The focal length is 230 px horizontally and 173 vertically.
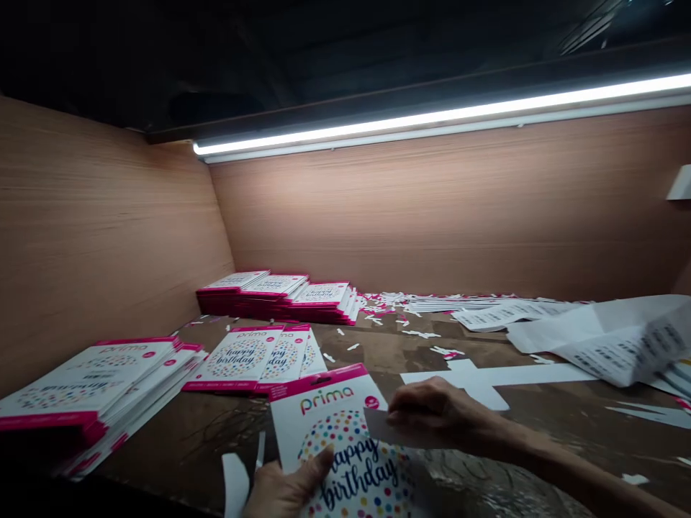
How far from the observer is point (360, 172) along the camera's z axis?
60.2 centimetres

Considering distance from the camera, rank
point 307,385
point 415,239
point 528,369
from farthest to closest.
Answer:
point 415,239, point 528,369, point 307,385

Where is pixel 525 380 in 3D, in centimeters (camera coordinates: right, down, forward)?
(28.9, 26.2, 40.7)

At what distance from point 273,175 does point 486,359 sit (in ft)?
2.431

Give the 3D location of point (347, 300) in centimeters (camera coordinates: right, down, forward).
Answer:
(0.3, 15.7, 64.7)

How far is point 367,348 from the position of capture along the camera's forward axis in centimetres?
49.0

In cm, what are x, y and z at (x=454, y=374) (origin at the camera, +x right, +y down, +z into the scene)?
(18.3, 26.3, 41.5)

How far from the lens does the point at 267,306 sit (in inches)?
23.00

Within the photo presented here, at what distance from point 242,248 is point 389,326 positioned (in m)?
0.566

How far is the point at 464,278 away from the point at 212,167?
875mm

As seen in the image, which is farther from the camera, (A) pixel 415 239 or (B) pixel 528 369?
(A) pixel 415 239

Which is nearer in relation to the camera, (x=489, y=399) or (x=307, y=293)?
(x=489, y=399)

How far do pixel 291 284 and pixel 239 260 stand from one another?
28.3 cm

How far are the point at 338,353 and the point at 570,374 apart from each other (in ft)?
1.278

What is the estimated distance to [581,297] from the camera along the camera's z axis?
0.730 metres

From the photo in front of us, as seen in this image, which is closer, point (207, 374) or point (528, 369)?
point (207, 374)

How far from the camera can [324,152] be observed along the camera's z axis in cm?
58.4

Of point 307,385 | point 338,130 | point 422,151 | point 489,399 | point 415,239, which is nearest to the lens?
point 307,385

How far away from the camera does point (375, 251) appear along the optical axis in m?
0.710

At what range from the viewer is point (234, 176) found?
24.55 inches

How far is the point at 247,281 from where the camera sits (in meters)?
0.649

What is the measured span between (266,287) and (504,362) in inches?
22.02

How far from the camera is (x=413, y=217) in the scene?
2.154ft
